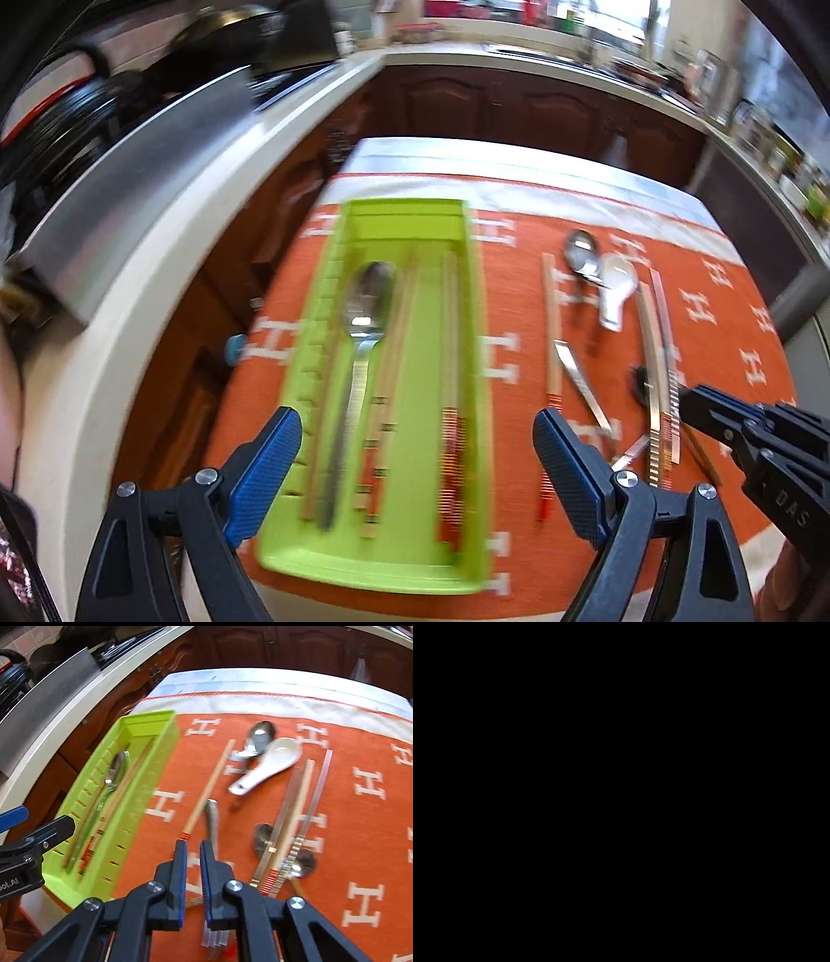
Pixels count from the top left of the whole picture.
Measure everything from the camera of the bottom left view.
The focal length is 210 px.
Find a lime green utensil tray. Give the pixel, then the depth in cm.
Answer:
(155,776), 26.6 cm

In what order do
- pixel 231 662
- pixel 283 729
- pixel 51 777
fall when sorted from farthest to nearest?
pixel 231 662
pixel 51 777
pixel 283 729

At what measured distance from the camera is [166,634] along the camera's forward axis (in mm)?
529

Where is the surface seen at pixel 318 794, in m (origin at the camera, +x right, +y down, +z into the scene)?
(0.131, 0.001, 0.213)

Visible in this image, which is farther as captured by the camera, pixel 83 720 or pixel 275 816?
pixel 83 720

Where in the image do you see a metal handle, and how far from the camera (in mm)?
[213,820], 227 mm

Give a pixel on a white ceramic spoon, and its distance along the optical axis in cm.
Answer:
(271, 766), 23.9 cm

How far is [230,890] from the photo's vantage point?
3.03 inches

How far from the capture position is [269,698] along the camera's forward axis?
0.33 m

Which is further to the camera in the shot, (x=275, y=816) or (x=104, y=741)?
(x=104, y=741)

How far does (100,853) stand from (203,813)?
0.404ft

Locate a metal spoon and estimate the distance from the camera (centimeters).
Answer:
[115,776], 28.2 centimeters

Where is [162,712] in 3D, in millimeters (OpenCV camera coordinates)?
(-68, -128, 297)

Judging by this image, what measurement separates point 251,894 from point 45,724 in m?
0.47

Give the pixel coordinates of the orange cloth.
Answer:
[374,830]

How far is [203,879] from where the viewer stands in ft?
0.28

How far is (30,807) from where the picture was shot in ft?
0.94

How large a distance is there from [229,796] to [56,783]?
0.35 m

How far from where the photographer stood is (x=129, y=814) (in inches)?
8.62

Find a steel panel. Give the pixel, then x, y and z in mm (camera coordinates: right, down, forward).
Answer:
(41, 710), at (-339, -176, 293)

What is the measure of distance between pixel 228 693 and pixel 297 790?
25.1 centimetres

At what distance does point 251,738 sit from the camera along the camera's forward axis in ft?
0.91

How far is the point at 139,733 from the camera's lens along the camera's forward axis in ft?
1.13
